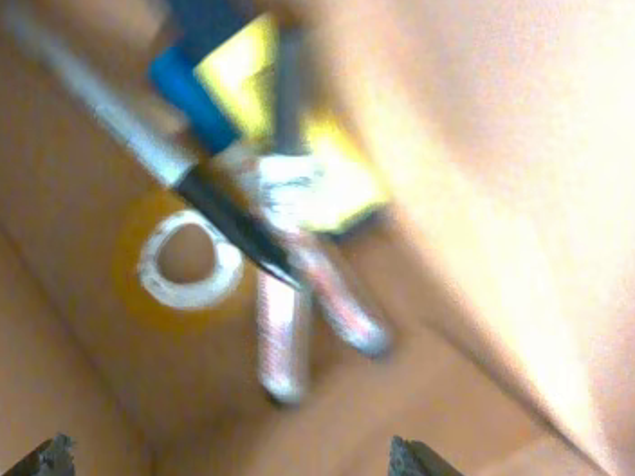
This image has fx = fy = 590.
**Question:** What's the z-distance of the yellow tape roll @ (179, 265) from the camera, in cm? No need to be exact.
**Answer:** 23 cm

**Question:** distance the yellow tape roll @ (179, 265) and the dark marker @ (138, 136)
I need it in cm. No need to be exact.
**Answer:** 5 cm

**Question:** Depth estimate for the spot at (188, 435), please. I need it in cm. No need to be exact.
**Answer:** 24 cm

